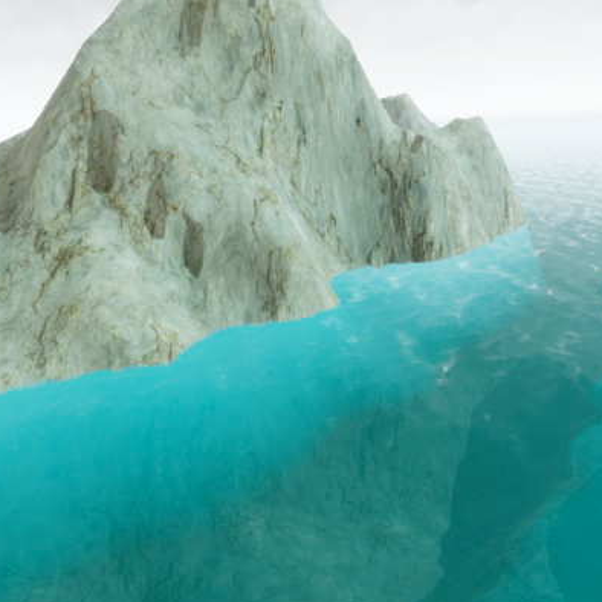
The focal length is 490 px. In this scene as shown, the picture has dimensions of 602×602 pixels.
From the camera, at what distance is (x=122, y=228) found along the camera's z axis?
62.1 feet

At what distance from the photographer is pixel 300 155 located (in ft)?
75.9

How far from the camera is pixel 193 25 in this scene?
22.6m

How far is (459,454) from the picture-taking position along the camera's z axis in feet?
71.4

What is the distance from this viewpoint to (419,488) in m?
20.2

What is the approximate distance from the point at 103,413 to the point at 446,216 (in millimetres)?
18258

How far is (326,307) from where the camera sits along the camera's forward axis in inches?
766

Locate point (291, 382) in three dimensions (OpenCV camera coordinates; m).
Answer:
(-0.28, 3.04, 17.99)

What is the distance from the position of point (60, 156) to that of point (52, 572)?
1455 cm

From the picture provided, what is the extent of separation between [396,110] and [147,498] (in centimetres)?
3411

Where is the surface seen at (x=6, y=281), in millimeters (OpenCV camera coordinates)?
(-9953, -588, 17987)

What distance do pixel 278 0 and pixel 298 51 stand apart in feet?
7.68

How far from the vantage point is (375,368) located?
20032mm

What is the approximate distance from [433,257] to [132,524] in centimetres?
1772

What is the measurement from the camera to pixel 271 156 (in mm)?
22233

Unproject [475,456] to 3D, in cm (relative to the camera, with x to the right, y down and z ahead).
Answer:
(838, 739, 2212)

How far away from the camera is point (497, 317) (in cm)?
2639

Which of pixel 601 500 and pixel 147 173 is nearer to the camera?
pixel 601 500

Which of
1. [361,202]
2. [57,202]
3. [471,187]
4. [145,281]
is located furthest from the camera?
[471,187]

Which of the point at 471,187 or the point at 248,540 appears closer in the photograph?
the point at 248,540

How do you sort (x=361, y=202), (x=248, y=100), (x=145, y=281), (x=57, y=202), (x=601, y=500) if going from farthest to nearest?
(x=361, y=202)
(x=248, y=100)
(x=57, y=202)
(x=145, y=281)
(x=601, y=500)

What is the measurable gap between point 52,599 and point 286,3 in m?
24.4

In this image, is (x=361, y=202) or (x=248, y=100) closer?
(x=248, y=100)
